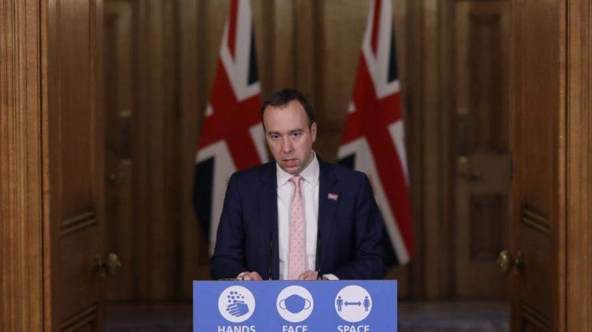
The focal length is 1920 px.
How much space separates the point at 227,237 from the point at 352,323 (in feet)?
4.18

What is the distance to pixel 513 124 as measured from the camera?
683 centimetres

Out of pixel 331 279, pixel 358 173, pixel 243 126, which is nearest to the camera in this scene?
pixel 331 279

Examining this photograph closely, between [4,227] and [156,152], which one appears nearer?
[4,227]

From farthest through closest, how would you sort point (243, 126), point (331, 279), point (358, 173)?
1. point (243, 126)
2. point (358, 173)
3. point (331, 279)

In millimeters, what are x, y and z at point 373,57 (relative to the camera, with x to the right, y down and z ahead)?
(470, -659, 11602)

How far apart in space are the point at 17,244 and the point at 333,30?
6.50 metres

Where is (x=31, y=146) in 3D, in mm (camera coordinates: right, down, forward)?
(-794, -59, 5747)

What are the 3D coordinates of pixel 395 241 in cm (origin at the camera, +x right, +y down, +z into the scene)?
(61, 46, 1166)

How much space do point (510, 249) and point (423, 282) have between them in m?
5.44

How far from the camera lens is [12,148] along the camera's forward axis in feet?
18.9

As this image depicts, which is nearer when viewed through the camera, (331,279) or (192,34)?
(331,279)

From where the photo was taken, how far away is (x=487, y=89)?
1234 centimetres

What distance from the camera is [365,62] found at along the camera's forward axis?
38.0 feet

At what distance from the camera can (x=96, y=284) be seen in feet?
22.3

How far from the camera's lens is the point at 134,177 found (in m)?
12.3

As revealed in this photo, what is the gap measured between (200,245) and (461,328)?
1926 mm

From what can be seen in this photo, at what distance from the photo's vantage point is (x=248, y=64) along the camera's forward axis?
11.6 m

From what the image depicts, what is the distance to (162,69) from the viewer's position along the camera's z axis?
12.1m

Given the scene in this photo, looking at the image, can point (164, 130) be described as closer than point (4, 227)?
No

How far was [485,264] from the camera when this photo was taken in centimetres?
1244

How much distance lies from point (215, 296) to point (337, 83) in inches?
299

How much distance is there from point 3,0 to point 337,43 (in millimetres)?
6458
